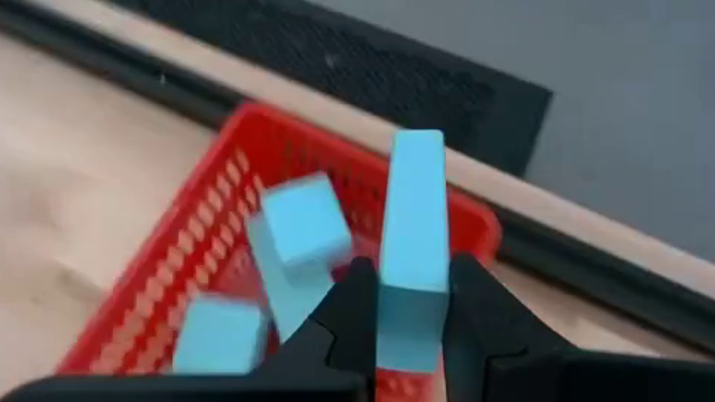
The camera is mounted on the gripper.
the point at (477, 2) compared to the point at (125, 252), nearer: The point at (125, 252).
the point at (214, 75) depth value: 24.9 centimeters.
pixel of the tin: Not in view.
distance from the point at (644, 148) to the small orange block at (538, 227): No small orange block in view.
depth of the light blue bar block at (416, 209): 10.9 centimeters.
